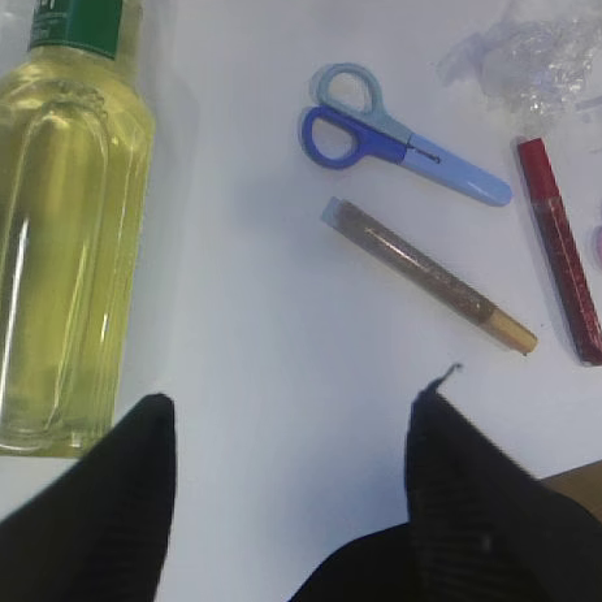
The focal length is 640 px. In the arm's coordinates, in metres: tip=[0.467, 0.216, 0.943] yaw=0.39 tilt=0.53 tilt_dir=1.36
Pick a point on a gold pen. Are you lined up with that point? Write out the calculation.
Gold pen: at (360, 228)
Going straight down, the gripper lands at: (162, 361)
Offset right in the picture ≈ 0.093 m
Offset up in the picture ≈ 0.064 m
Picture right, in the arm's axes = (cos(yaw), sin(yaw)) = (cos(0.39), sin(0.39)) = (0.925, 0.380)
Picture up, in the arm's axes = (-sin(yaw), cos(yaw)) = (-0.380, 0.925)
Move = offset right × picture right + offset up × picture up = 0.093 × (0.925, 0.380) + 0.064 × (-0.380, 0.925) = (0.062, 0.095) m
New position = tip + move = (0.467, 0.216) + (0.062, 0.095) = (0.529, 0.311) m
Distance to move = √(0.062² + 0.095²) = 0.113 m
Lined up (within 0.02 m)? 0.113 ≥ 0.02, so no
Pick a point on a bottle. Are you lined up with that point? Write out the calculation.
Bottle: at (30, 364)
Going straight down, the gripper lands at: (162, 361)
Offset right in the picture ≈ -0.053 m
Offset up in the picture ≈ 0.005 m
Picture right, in the arm's axes = (cos(yaw), sin(yaw)) = (cos(0.39), sin(0.39)) = (0.925, 0.380)
Picture up, in the arm's axes = (-sin(yaw), cos(yaw)) = (-0.380, 0.925)
Move = offset right × picture right + offset up × picture up = -0.053 × (0.925, 0.380) + 0.005 × (-0.380, 0.925) = (-0.051, -0.016) m
New position = tip + move = (0.467, 0.216) + (-0.051, -0.016) = (0.416, 0.200) m
Distance to move = √((-0.051)² + (-0.016)²) = 0.053 m
Lined up (within 0.02 m)? 0.053 ≥ 0.02, so no
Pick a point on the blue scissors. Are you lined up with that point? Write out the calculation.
Blue scissors: at (377, 134)
Going straight down, the gripper lands at: (162, 361)
Offset right in the picture ≈ 0.105 m
Offset up in the picture ≈ 0.113 m
Picture right, in the arm's axes = (cos(yaw), sin(yaw)) = (cos(0.39), sin(0.39)) = (0.925, 0.380)
Picture up, in the arm's axes = (-sin(yaw), cos(yaw)) = (-0.380, 0.925)
Move = offset right × picture right + offset up × picture up = 0.105 × (0.925, 0.380) + 0.113 × (-0.380, 0.925) = (0.054, 0.144) m
New position = tip + move = (0.467, 0.216) + (0.054, 0.144) = (0.521, 0.360) m
Distance to move = √(0.054² + 0.144²) = 0.154 m
Lined up (within 0.02 m)? 0.154 ≥ 0.02, so no
